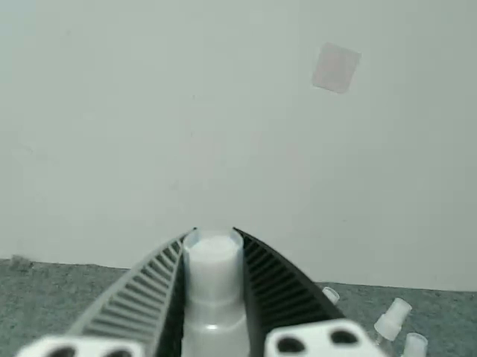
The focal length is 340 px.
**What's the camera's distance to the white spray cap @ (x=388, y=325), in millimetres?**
Approximately 358 mm.

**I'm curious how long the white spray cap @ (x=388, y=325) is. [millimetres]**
Probably 45 mm.

